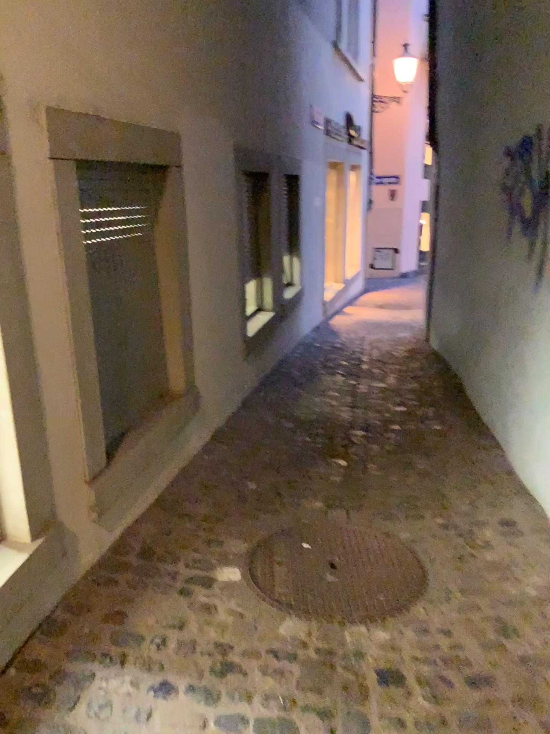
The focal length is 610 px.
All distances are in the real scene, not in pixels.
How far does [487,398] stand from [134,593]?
263cm

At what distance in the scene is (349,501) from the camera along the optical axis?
2.96 m

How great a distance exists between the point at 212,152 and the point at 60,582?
2.49m

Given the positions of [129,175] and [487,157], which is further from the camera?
[487,157]

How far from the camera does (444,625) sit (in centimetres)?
204

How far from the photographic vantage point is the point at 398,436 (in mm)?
3826

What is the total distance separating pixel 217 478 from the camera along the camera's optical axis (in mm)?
3160

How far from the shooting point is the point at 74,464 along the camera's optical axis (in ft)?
7.08

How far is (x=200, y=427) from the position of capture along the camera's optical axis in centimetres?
361

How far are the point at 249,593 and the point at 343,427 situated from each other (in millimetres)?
1934

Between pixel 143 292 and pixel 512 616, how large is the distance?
206 cm

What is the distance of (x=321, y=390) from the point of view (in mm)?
4879

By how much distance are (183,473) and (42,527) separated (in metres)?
1.24

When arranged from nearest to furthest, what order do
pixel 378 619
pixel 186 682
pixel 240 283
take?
1. pixel 186 682
2. pixel 378 619
3. pixel 240 283

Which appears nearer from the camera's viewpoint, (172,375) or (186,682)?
(186,682)

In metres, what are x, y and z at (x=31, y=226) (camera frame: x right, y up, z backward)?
(-0.73, 0.40, -1.83)

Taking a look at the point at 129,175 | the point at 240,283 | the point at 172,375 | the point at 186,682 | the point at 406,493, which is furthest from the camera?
the point at 240,283

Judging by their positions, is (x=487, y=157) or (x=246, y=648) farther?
(x=487, y=157)

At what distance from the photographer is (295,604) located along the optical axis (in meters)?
2.15

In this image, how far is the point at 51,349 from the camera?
1.98 m

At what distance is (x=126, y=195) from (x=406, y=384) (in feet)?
9.92

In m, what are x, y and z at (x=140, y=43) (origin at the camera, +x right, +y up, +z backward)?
(-0.56, 1.31, -2.54)

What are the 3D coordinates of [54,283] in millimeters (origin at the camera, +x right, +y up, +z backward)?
(-711, 243, -1976)
